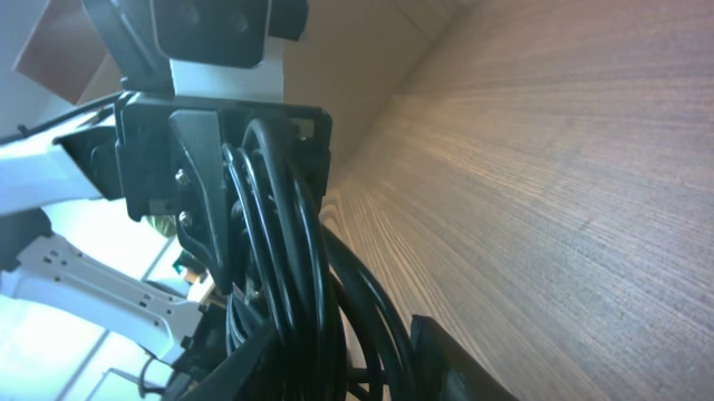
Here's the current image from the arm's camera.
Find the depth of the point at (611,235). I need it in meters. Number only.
0.266
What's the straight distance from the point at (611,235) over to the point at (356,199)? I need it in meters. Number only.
0.497
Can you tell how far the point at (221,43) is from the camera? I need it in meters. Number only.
0.147
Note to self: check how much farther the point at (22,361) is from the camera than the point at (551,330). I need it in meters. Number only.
2.068
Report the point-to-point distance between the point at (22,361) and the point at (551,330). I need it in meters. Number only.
3.229
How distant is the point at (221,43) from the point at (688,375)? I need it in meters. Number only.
0.283
